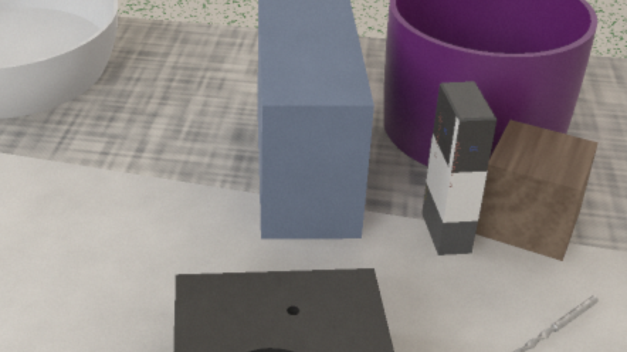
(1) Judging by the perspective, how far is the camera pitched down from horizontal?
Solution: 37°
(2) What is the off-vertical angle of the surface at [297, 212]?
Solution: 0°
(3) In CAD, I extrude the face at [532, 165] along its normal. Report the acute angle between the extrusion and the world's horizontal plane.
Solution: 90°
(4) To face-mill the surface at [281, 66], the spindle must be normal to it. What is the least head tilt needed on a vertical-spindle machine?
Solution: 0°
